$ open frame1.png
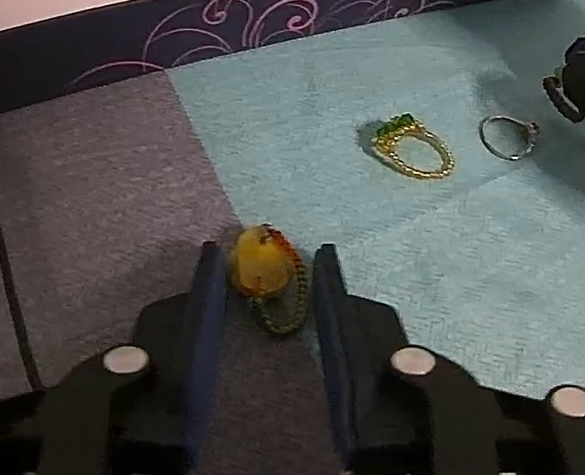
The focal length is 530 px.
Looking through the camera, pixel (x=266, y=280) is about 12 cm away.
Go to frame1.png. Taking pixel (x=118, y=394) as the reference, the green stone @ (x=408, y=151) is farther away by 8 cm.
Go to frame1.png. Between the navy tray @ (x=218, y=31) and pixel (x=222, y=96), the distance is 2 cm.
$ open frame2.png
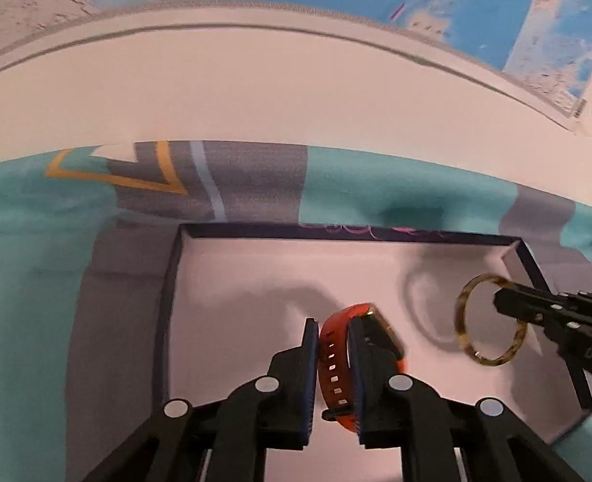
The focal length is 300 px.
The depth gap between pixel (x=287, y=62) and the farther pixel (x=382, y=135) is 5 cm.
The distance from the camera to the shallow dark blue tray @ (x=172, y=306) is 16 cm.
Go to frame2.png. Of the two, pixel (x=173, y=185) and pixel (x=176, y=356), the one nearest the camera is pixel (x=176, y=356).
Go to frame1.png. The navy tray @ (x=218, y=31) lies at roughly 16 cm from the camera.
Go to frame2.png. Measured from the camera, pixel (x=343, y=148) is 25 cm away.
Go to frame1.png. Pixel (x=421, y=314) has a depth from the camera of 13 cm.
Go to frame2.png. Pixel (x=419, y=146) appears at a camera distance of 25 cm.
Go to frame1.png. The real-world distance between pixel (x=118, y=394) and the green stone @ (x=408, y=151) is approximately 12 cm.
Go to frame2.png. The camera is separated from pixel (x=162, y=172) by 22 cm.
